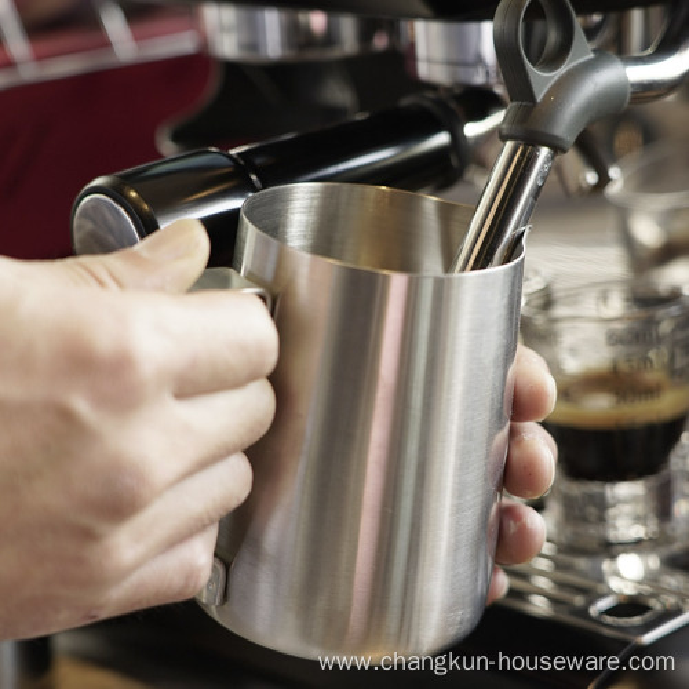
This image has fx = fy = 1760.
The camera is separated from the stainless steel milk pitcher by 410 millimetres.
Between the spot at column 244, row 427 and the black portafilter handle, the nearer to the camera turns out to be the spot at column 244, row 427.
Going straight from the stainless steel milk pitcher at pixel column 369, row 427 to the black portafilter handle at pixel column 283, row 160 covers 116 millimetres.
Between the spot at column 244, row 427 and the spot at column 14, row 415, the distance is 53 millimetres.
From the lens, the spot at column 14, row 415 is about 394 millimetres away.
